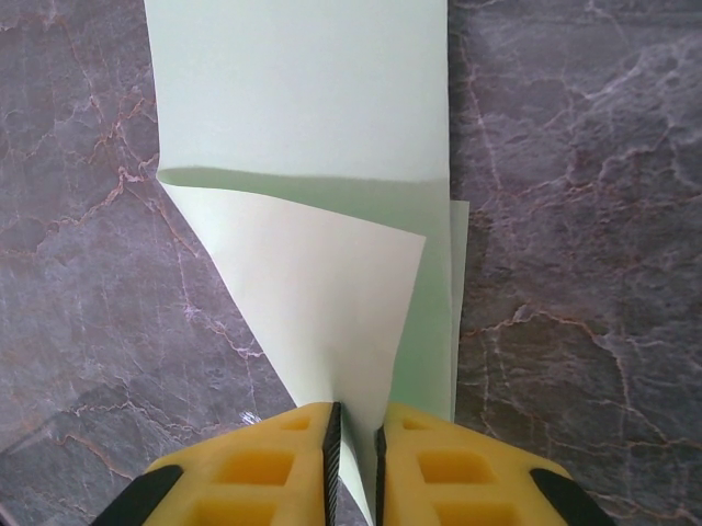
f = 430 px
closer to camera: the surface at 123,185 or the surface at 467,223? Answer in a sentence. In this photo, of the surface at 123,185 and the surface at 467,223, the one closer to the camera is the surface at 467,223.
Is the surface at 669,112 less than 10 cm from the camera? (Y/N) Y
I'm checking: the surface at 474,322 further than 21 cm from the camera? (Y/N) N
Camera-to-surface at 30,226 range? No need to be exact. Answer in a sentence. From the viewpoint of this photo, the surface at 30,226 is 19 cm away.
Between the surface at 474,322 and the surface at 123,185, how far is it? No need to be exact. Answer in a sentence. The 3D distance between the surface at 123,185 and the surface at 474,322 comes to 13 cm.
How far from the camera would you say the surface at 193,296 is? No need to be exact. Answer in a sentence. The range from the camera to the surface at 193,296 is 14 cm.
